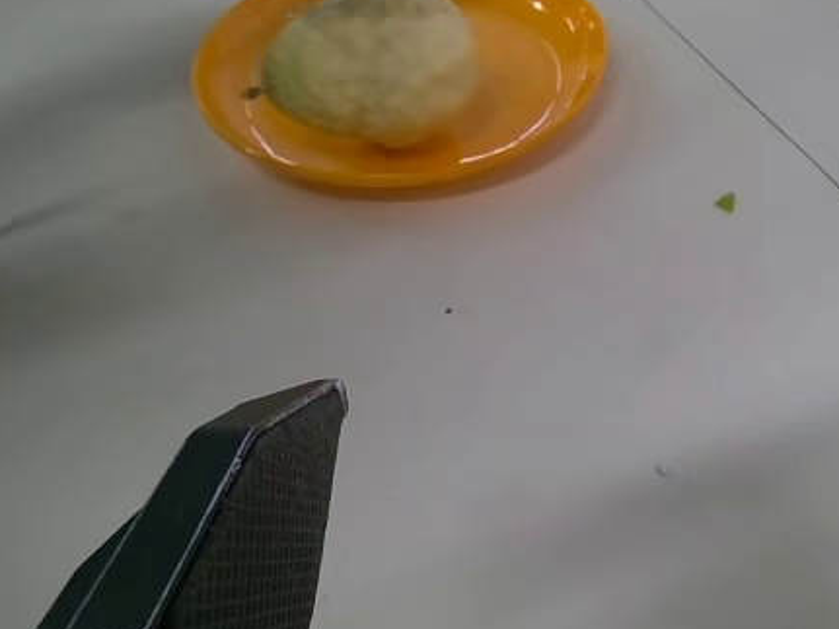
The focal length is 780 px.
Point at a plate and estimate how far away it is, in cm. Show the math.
Pixel: (542, 39)
Opposite edges: (193, 68), (604, 68)
Span in the image = 604 - 193 = 411 px
Physical span ≈ 19.4 cm
Depth = focal length × physical span / span in the image = 780 × 19.4 / 411 = 36.8 cm
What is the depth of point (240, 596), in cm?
6.9
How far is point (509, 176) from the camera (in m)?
0.342
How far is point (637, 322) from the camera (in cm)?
28.8
